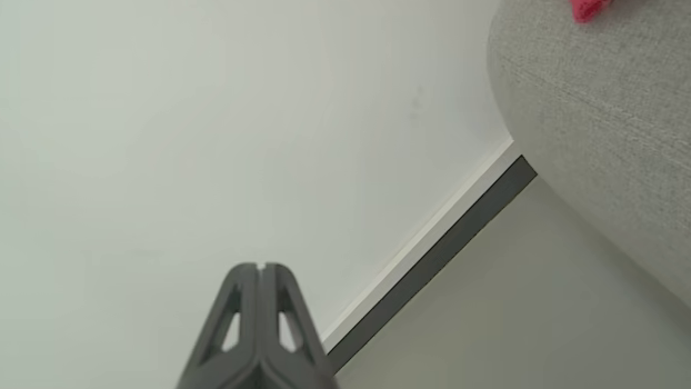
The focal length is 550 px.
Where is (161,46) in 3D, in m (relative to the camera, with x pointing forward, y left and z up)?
(0.550, 0.194, 0.156)

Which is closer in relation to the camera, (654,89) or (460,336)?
(654,89)

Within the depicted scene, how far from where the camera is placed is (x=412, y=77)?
2.065ft

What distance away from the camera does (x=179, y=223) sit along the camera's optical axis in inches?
25.80

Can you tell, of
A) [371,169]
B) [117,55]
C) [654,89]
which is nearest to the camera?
[654,89]

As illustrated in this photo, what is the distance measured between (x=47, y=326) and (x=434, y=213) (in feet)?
1.785

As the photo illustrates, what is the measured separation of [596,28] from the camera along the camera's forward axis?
0.294 m

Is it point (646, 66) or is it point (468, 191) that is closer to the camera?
point (646, 66)

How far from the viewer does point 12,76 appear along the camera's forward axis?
0.529 m

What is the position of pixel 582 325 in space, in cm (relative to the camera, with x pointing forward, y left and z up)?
(59.2, -24.1, -13.5)

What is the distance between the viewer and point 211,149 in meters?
0.617

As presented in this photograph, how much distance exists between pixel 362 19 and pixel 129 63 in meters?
0.253

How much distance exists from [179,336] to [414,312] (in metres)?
0.340

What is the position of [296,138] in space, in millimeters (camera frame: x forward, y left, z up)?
(634, 59, 65)

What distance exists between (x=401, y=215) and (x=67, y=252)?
16.94 inches

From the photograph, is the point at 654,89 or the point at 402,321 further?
the point at 402,321

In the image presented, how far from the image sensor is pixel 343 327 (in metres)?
0.790

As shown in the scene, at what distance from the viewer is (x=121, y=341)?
72.5 cm

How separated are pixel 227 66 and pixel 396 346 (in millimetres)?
466

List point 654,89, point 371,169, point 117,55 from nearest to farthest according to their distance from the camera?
point 654,89 < point 117,55 < point 371,169

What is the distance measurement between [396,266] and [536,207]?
0.629 feet

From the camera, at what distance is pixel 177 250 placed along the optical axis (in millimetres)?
672

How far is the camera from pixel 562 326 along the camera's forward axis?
1.997 feet
